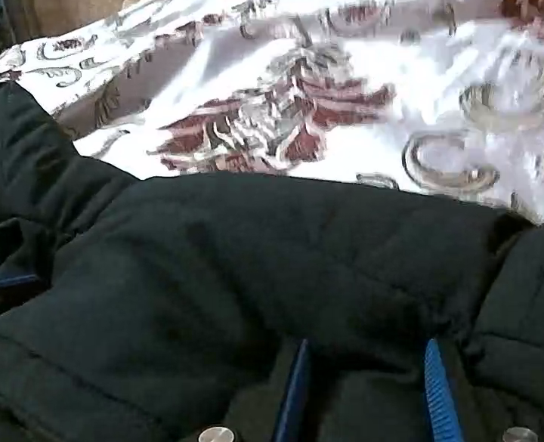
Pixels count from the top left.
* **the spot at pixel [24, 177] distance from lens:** 19.8 centimeters
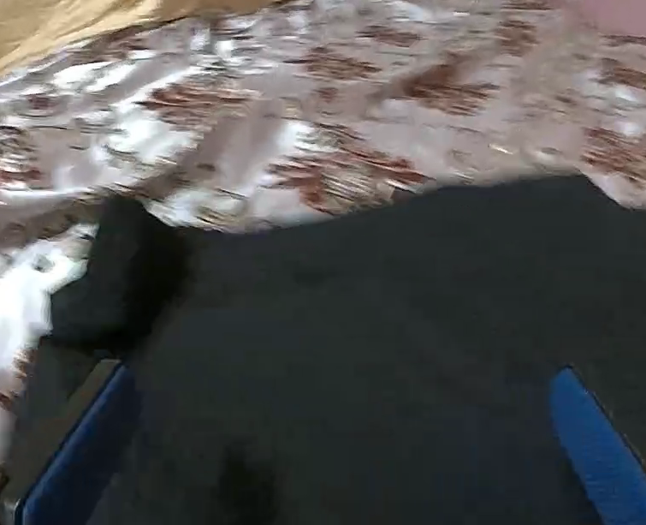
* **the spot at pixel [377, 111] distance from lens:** 64.9 centimeters
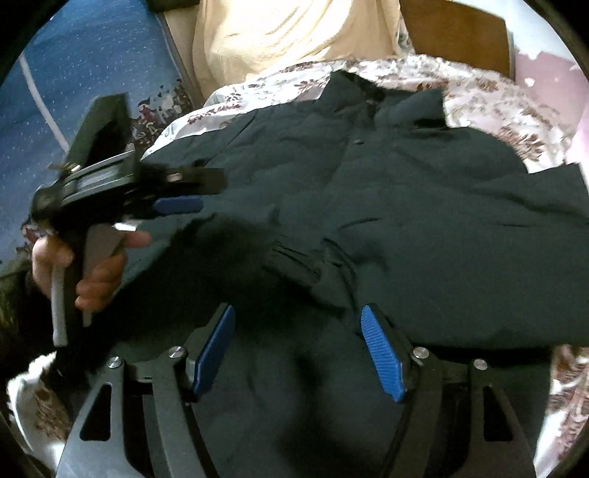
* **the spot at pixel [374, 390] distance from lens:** 11.5 centimeters
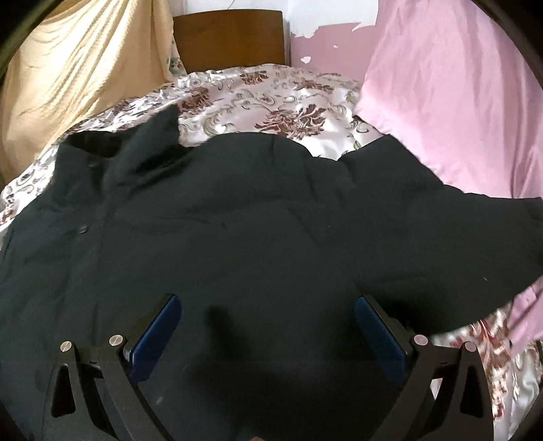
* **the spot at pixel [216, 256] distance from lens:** 15.2 centimeters
